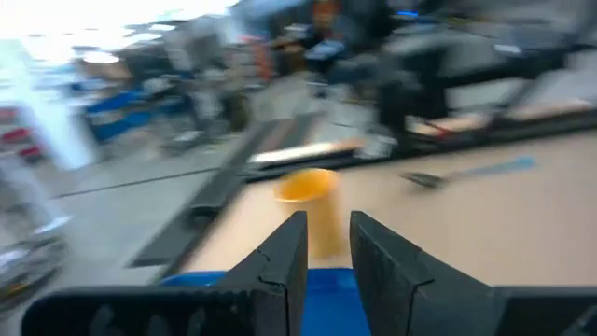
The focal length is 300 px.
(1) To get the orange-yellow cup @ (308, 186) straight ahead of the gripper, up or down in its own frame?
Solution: down
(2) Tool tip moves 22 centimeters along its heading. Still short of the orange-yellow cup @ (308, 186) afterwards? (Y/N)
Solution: Y
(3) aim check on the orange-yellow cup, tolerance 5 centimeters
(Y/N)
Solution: N
